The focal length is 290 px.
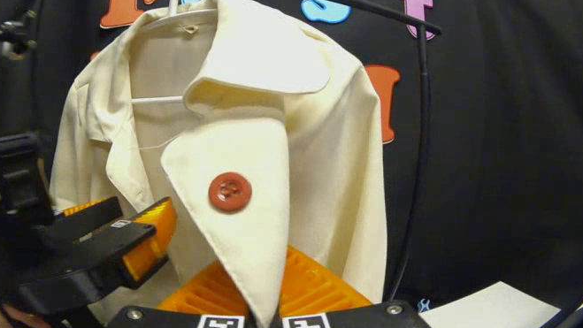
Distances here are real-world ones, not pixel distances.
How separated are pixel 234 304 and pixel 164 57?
27.6 cm

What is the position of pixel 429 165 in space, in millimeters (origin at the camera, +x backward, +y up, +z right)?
(-1026, -32, 543)

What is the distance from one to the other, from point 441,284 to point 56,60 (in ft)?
6.58

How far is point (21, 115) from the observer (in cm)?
64.7

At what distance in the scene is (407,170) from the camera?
101.6 centimetres

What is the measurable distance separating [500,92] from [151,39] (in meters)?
1.31

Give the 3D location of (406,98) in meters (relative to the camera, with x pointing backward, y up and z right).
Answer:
(-0.982, 0.259, 0.442)

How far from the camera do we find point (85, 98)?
0.25 metres

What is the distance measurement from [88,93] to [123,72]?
54 mm

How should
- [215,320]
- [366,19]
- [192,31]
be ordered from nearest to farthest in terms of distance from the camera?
[215,320]
[192,31]
[366,19]

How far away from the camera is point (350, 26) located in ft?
2.99

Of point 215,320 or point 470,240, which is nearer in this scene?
point 215,320

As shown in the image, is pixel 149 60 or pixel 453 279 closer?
pixel 149 60

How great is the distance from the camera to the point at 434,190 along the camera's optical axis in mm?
1047

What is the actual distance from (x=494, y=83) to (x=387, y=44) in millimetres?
572

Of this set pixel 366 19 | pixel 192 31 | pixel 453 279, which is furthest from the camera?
pixel 453 279

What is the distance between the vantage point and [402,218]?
3.399 feet

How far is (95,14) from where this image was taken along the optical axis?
71.2 cm

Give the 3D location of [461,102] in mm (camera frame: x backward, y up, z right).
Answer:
(-1010, 249, 723)

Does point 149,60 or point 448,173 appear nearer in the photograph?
point 149,60

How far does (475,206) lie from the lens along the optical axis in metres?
1.06

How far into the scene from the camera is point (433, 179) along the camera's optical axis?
1038 mm

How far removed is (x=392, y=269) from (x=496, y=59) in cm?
111.2
